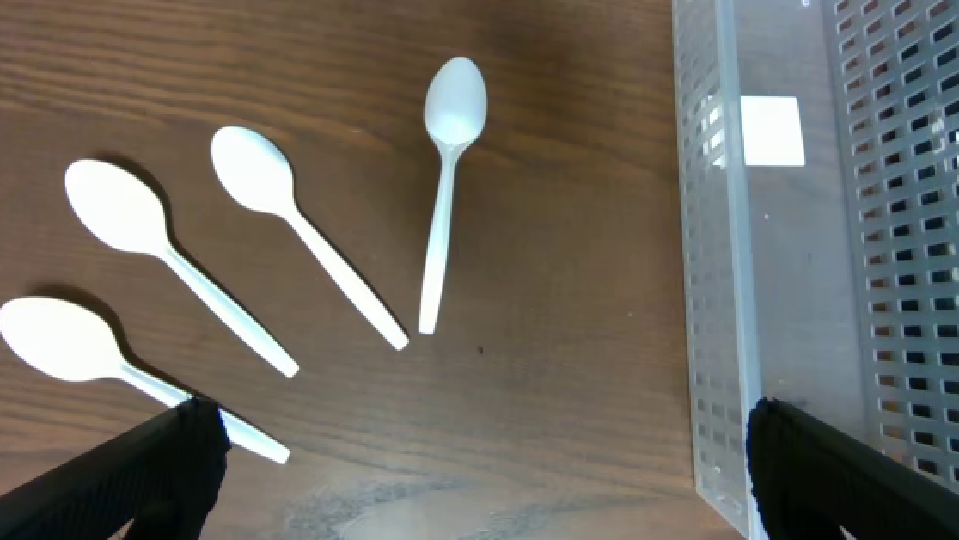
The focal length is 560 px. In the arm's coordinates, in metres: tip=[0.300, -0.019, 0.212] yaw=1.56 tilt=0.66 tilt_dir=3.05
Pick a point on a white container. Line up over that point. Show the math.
White container: at (851, 246)
Going straight down, the gripper lands at: (452, 373)
Offset right in the picture ≈ 0.238 m
Offset up in the picture ≈ 0.076 m
Picture right, in the arm's axes = (cos(yaw), sin(yaw)) = (cos(1.56), sin(1.56)) = (0.011, 1.000)
Picture up, in the arm's axes = (-sin(yaw), cos(yaw)) = (-1.000, 0.011)
Move = offset right × picture right + offset up × picture up = 0.238 × (0.011, 1.000) + 0.076 × (-1.000, 0.011) = (-0.073, 0.239) m
Target = tip + move = (0.300, -0.019) + (-0.073, 0.239) = (0.227, 0.220) m
Distance to move = √((-0.073)² + 0.239²) = 0.250 m
Lined up before moving (within 0.02 m)? 0.250 ≥ 0.02, so no
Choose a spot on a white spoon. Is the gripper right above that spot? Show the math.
White spoon: at (253, 165)
Going straight down, the gripper lands at: (452, 373)
Offset right in the picture ≈ -0.118 m
Offset up in the picture ≈ 0.117 m
Picture right, in the arm's axes = (cos(yaw), sin(yaw)) = (cos(1.56), sin(1.56)) = (0.011, 1.000)
Picture up, in the arm's axes = (-sin(yaw), cos(yaw)) = (-1.000, 0.011)
Move = offset right × picture right + offset up × picture up = -0.118 × (0.011, 1.000) + 0.117 × (-1.000, 0.011) = (-0.118, -0.117) m
Target = tip + move = (0.300, -0.019) + (-0.118, -0.117) = (0.182, -0.136) m
Distance to move = √((-0.118)² + (-0.117)²) = 0.166 m
Lined up (within 0.02 m)? 0.166 ≥ 0.02, so no
